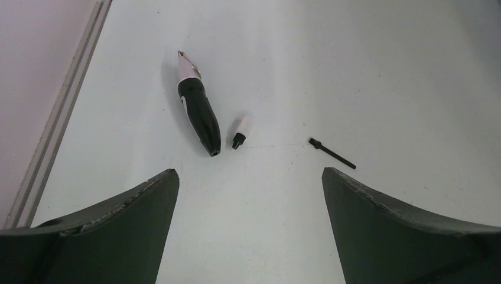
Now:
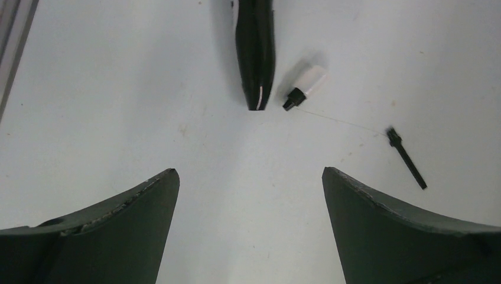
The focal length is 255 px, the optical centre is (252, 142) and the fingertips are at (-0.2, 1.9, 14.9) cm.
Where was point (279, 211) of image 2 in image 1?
[259, 222]
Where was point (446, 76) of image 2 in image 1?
[328, 99]
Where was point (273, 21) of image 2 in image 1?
[208, 102]
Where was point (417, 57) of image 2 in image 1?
[305, 96]
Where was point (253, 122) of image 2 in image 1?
[216, 165]
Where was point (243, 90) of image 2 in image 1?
[202, 144]
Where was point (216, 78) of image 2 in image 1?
[184, 146]
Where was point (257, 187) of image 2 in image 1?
[235, 209]
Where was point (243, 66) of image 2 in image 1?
[197, 129]
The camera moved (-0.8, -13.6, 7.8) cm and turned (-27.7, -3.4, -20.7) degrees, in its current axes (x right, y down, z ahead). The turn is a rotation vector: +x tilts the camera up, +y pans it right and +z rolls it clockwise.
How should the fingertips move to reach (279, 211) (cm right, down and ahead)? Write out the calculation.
Same point in image 1: (259, 222)
Lens distortion: small
Without the rotation = (259, 222) rotated by (27.7, 3.4, 20.7) degrees = (268, 99)
Shift in y = 99 − 211 = -112 px
Pixels from centre = 99 − 142 = -43 px
Depth = (focal length × move down − pixels from centre × move ahead) / shift = (255 × (-13.6) − (-43) × 7.8) / (-112) = (-3468 − (-335.4)) / (-112) = -3132.6 / (-112) = 28.0 cm
Right of the camera = (x − centre x) × depth / focal length = (279 − 252) × 28.0 / 255 = 3.0 cm
Down from the camera = (y − centre y) × depth / focal length = (211 − 142) × 28.0 / 255 = 7.6 cm
From the fingertips = (right, down, depth) − fingertips = (3.0, 7.6, 28.0) − (-0.2, 1.9, 14.9) = (3.2, 5.7, 13.1) cm
Between the fingers? no
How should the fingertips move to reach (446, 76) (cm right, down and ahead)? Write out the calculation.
Same point in image 1: (328, 99)
Lens distortion: small
Without the rotation = (328, 99) rotated by (27.7, 3.4, 20.7) degrees = (400, -7)
Shift in y = -7 − 76 = -83 px
Pixels from centre = -7 − 142 = -149 px
Depth = (focal length × move down − pixels from centre × move ahead) / shift = (255 × (-13.6) − (-149) × 7.8) / (-83) = (-3468 − (-1162.2)) / (-83) = -2305.8 / (-83) = 27.8 cm
Right of the camera ≈ 21.4 cm
Down from the camera ≈ -7.3 cm
From the fingertips = (right, down, depth) − fingertips = (21.4, -7.3, 27.8) − (-0.2, 1.9, 14.9) = (21.6, -9.2, 12.9) cm
Between the fingers? no
